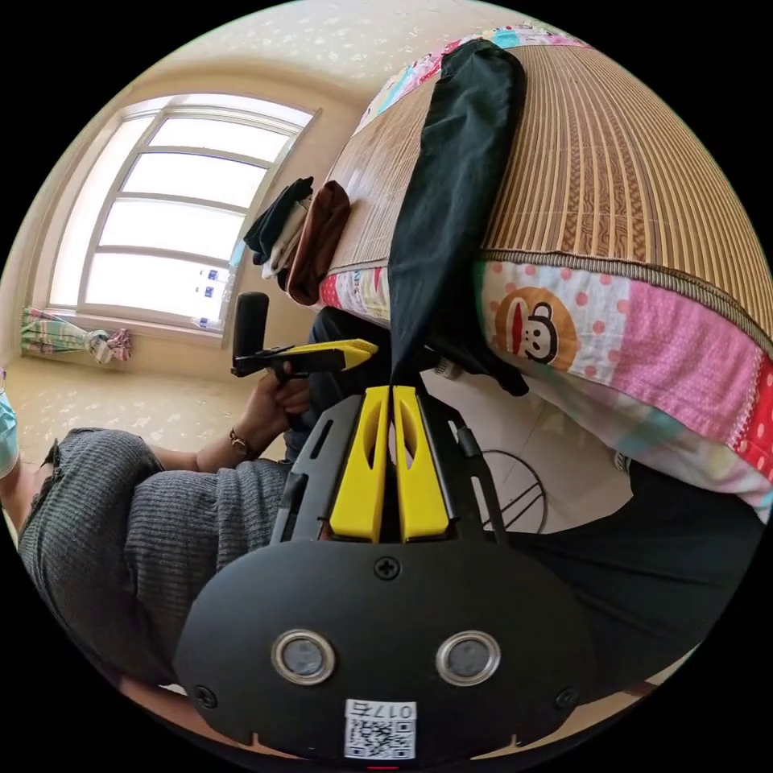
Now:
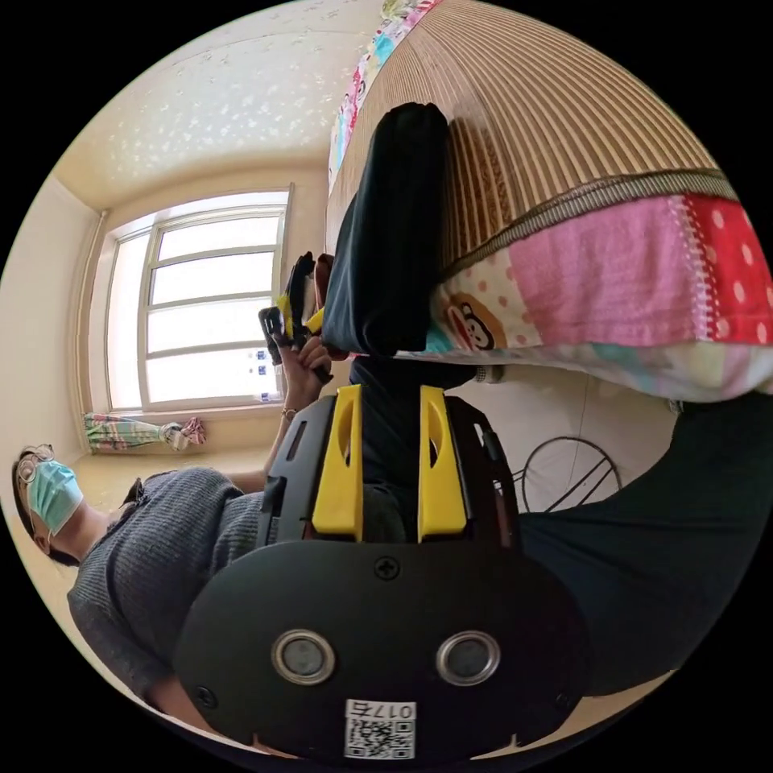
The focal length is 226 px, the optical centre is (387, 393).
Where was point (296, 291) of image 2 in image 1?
[279, 215]
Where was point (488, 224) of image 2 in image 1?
[612, 244]
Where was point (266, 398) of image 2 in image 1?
[205, 325]
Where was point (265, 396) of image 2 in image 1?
[204, 322]
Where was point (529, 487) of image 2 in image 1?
hidden
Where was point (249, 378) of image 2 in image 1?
[193, 298]
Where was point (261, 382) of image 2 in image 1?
[204, 305]
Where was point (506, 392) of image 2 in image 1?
[458, 390]
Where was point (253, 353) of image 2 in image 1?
[205, 271]
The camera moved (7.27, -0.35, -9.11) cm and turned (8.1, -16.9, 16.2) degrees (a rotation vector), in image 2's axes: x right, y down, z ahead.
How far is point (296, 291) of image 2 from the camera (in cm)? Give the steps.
In image 1: (279, 215)
Lens distortion: too large to triangulate
Depth by eye: about 98.5 cm
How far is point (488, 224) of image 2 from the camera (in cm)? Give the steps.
In image 1: (612, 244)
Lens distortion: too large to triangulate
Depth by eye: about 15.6 cm
